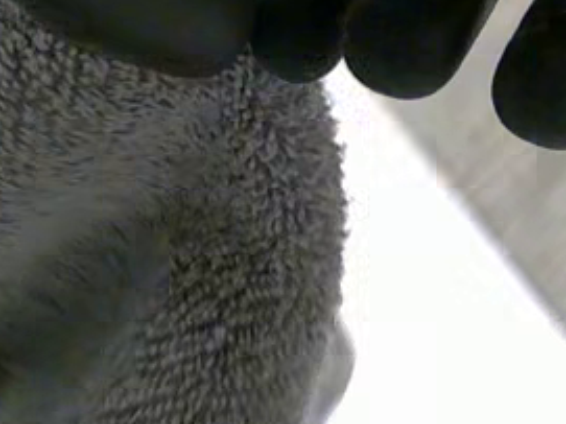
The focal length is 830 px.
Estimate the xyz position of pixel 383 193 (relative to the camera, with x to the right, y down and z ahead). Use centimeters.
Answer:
(8.6, -1.7, 70.8)

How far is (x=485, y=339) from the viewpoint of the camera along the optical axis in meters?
0.65

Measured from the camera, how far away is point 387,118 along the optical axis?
806mm

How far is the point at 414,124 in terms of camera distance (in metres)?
0.81

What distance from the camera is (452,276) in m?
0.68

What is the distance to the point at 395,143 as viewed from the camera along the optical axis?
30.82 inches

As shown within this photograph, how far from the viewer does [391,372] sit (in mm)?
568

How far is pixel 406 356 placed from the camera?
0.58 m

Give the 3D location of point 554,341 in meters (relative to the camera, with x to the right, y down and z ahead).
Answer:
(0.231, 0.109, 0.706)

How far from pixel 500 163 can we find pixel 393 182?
0.10 m

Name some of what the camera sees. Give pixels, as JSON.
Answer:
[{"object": "towel", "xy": [13, 322]}]

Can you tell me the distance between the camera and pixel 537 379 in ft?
2.14
